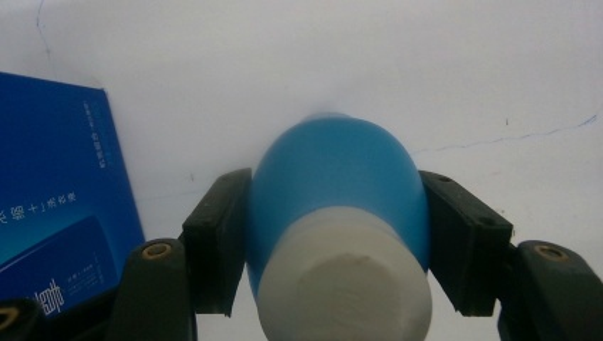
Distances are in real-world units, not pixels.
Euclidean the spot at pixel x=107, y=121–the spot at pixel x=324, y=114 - 16.9 centimetres
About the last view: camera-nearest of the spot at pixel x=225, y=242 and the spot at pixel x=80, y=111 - the spot at pixel x=225, y=242
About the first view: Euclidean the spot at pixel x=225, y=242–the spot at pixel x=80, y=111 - 20.1 centimetres
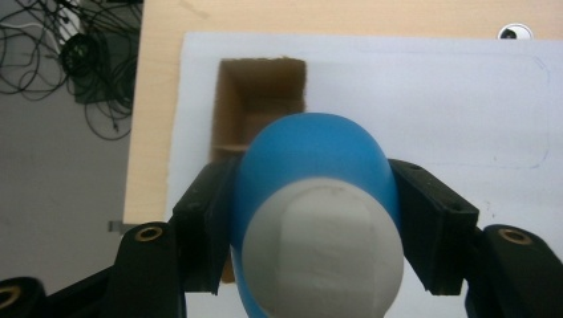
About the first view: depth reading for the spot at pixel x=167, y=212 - 25.6 centimetres
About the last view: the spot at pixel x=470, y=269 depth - 7.1 centimetres
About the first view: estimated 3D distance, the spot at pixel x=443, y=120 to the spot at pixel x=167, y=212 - 23.3 centimetres
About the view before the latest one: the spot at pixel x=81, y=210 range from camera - 19.7 centimetres
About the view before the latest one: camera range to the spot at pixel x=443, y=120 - 23.7 centimetres
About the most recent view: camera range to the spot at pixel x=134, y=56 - 124.4 centimetres
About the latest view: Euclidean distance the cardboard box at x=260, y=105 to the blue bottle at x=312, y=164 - 39.0 centimetres
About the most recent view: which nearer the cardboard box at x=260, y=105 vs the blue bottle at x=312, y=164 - the blue bottle
